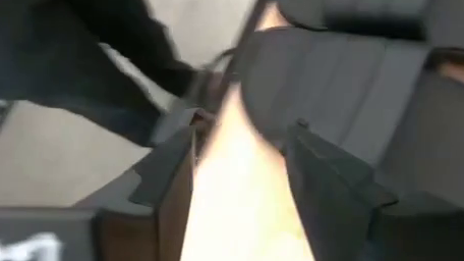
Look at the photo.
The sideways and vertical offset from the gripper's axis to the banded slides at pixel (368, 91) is 102 millimetres to the right and 30 millimetres down.
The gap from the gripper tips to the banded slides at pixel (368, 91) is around 157 millimetres.
